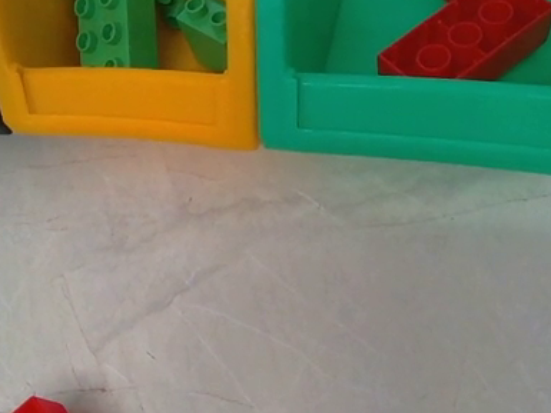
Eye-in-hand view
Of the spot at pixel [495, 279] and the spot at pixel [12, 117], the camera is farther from the spot at pixel [12, 117].
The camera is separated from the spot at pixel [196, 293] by 229 millimeters.
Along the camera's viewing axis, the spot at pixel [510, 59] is 231 millimeters out.
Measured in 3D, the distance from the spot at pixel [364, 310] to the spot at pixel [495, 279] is 49 millimeters.
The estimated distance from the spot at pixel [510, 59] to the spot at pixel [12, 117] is 212 millimeters.
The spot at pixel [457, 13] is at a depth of 236 millimeters.
